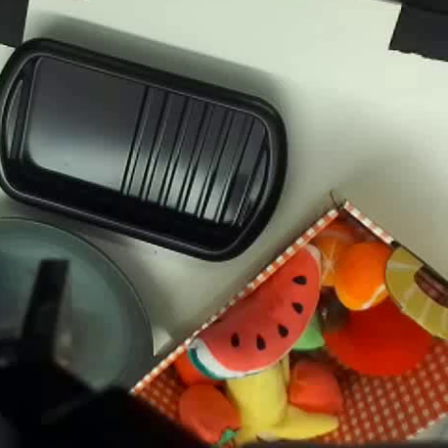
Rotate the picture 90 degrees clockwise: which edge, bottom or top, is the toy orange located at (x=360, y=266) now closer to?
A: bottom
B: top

A: bottom

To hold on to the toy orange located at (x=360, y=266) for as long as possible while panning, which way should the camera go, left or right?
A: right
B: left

A: right

